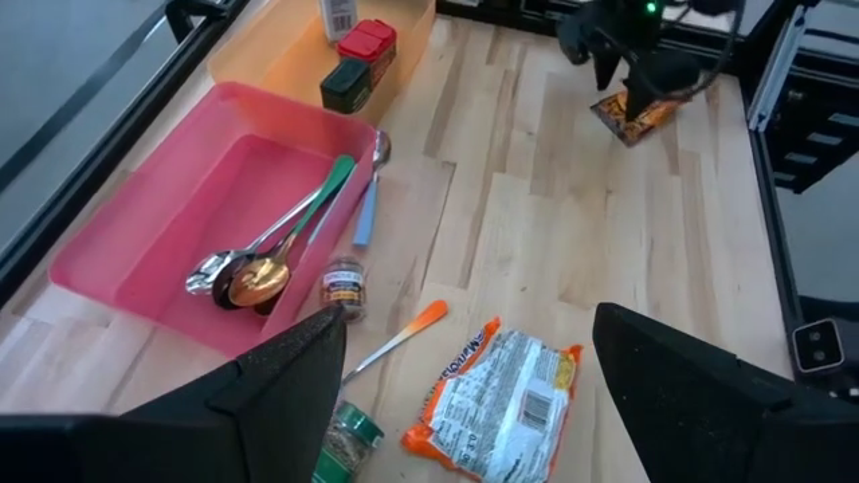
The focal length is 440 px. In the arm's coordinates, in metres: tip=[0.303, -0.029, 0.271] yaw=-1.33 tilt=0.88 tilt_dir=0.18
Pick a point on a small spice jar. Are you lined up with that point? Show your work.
Small spice jar: at (353, 434)
Where the gripper would land if lowered vertically: (422, 440)
Error right in the image ≈ -0.052 m
Error up in the image ≈ 0.001 m
Image right, in the arm's axes = (cos(yaw), sin(yaw)) = (cos(-1.33), sin(-1.33)) = (0.238, -0.971)
Image up, in the arm's axes = (-sin(yaw), cos(yaw)) = (0.971, 0.238)
Move = error right × image right + error up × image up = -0.052 × (0.238, -0.971) + 0.001 × (0.971, 0.238) = (-0.011, 0.051) m
Target = tip + move = (0.303, -0.029) + (-0.011, 0.051) = (0.292, 0.022) m
Length of the move = √((-0.011)² + 0.051²) = 0.052 m
Lined up (within 0.02 m)? 0.052 ≥ 0.02, so no
